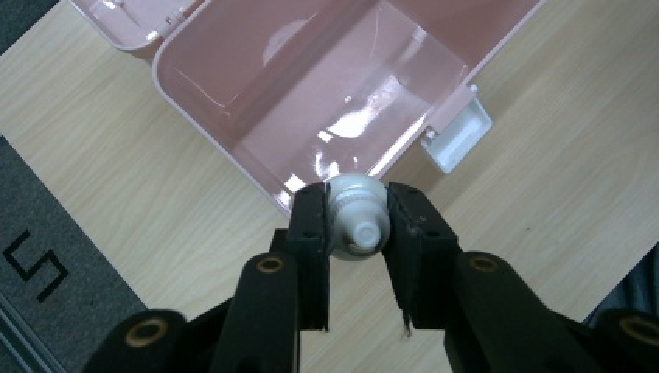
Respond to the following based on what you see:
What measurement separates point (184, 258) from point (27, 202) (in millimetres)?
1039

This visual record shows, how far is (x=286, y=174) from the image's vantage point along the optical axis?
320 millimetres

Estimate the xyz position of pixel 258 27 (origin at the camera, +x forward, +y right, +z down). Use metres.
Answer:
(0.266, -0.056, -0.127)

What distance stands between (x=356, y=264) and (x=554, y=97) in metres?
0.240

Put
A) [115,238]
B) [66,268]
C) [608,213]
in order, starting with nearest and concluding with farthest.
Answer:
[608,213]
[115,238]
[66,268]

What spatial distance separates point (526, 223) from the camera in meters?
0.301

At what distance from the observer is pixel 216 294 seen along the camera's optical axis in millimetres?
314

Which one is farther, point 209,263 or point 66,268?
point 66,268

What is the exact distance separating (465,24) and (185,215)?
1.000 feet

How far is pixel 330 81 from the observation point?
328 millimetres

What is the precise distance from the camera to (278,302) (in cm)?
6.0

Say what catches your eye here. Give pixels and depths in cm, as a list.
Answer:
- tube (358, 223): 9.3 cm
- latch (457, 135): 20.8 cm
- box (233, 109): 31.8 cm

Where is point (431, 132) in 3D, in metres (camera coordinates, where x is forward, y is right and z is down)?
(0.191, 0.058, -0.031)

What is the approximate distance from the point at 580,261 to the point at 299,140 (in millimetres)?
275

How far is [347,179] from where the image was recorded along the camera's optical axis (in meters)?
0.115

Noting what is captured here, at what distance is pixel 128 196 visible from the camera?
13.05 inches

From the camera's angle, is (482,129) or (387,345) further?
(387,345)

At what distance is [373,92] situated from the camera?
1.064 ft
